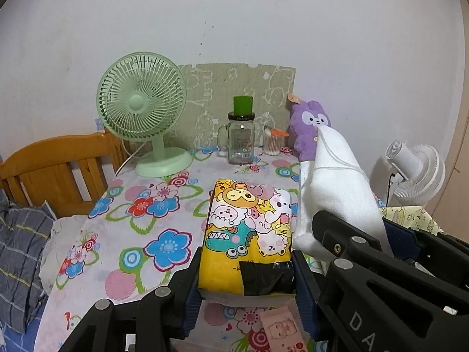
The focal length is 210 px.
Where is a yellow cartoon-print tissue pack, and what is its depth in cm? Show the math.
Location: (246, 247)
Edges: (203, 241), (291, 241)
Size in the image = 291 - 203 = 88 px
Real size: about 4.8 cm
Depth = focal length * real size / size in the image = 210 * 4.8 / 88 = 11.5 cm
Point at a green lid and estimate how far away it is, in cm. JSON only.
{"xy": [242, 104], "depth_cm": 50.4}
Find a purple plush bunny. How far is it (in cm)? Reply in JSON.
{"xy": [307, 116], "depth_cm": 59.2}
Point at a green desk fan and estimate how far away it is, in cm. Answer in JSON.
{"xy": [140, 95], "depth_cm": 35.6}
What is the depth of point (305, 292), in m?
0.080
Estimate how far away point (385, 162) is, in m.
0.825
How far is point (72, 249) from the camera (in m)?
0.290
